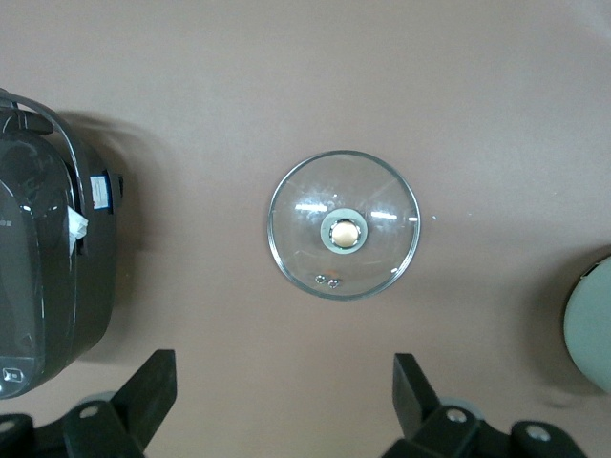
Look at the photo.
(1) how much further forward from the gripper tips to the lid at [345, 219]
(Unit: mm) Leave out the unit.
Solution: 383
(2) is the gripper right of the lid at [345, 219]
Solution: No.
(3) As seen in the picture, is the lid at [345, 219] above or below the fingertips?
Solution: Above.
